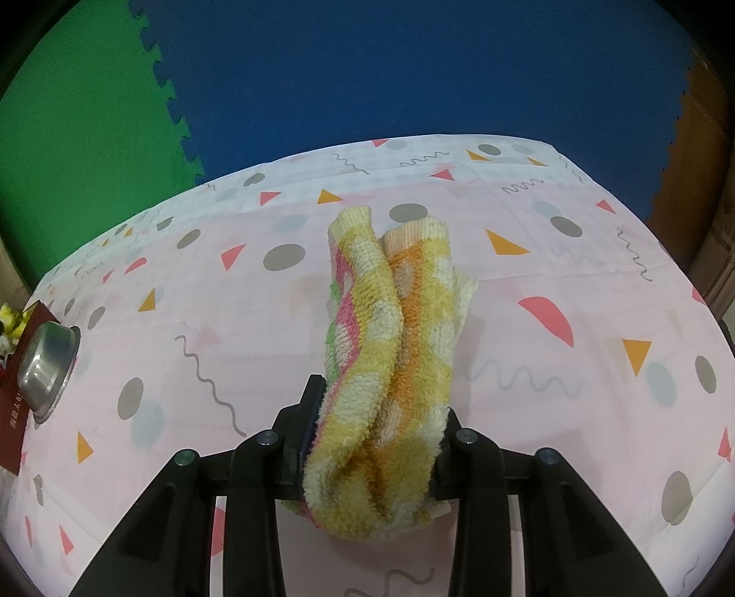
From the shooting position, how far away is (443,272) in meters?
0.10

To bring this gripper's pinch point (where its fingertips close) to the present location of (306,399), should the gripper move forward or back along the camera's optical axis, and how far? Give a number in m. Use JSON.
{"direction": "back", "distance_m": 0.037}

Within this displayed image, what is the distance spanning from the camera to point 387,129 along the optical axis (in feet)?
1.12

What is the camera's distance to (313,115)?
0.32 m

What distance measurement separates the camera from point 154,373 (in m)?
0.15

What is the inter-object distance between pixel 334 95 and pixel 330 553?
0.45 m

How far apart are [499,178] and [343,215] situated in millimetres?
225

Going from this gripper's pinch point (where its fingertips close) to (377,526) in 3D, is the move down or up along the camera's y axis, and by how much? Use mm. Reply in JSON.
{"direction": "down", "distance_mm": 24}

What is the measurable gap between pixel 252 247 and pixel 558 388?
0.23 meters

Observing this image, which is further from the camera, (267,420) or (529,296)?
(529,296)

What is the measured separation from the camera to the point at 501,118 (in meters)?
0.32

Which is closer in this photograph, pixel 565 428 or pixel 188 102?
pixel 565 428

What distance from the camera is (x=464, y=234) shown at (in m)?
0.19

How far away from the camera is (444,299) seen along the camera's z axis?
0.314ft

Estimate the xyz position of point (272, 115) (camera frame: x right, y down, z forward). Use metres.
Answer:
(-0.133, -0.275, 0.312)

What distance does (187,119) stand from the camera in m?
0.29

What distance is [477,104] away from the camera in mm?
308

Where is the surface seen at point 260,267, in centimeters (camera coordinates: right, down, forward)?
(-7.8, -3.2, 19.6)

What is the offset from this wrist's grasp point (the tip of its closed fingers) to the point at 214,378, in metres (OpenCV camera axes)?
(-0.087, 0.001, 0.011)

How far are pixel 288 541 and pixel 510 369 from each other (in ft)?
0.42

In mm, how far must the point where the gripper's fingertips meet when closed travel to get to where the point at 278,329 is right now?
64

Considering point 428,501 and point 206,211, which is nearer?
point 428,501

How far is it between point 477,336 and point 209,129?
445mm

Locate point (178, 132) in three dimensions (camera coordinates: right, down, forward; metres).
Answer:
(-0.293, -0.280, 0.301)

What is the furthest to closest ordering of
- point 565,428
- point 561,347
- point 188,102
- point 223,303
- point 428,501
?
point 188,102 > point 223,303 > point 561,347 > point 565,428 > point 428,501

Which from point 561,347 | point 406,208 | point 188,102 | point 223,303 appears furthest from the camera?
point 188,102

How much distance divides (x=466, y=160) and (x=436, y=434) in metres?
0.32
